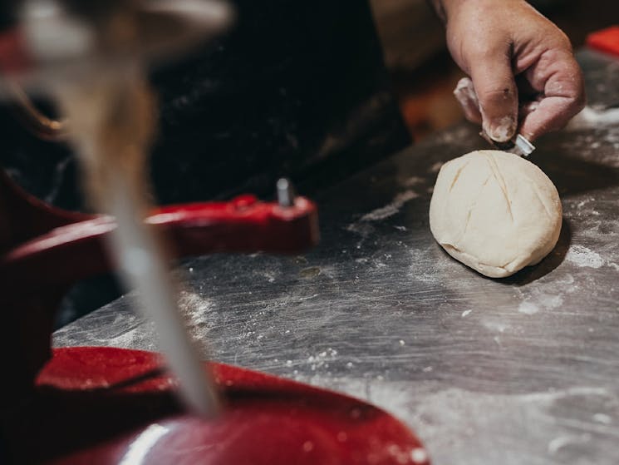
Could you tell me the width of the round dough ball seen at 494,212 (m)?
0.100 m
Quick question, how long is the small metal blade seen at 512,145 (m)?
0.046 m
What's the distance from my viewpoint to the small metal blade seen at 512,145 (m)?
0.679 m
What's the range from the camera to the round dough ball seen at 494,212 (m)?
0.610 m
